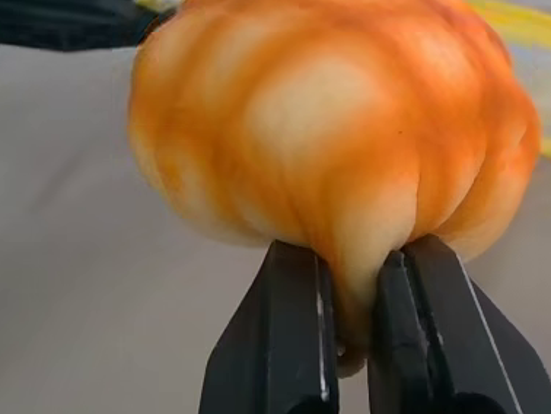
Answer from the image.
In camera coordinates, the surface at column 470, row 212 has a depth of 3.4 inches.
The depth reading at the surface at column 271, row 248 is 3.1 inches.
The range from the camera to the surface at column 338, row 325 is 3.0 inches.
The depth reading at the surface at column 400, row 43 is 3.0 inches.
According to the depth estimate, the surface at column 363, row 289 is 2.9 inches from the camera.
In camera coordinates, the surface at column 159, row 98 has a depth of 3.5 inches.
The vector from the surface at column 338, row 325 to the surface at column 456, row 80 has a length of 1.5 inches.
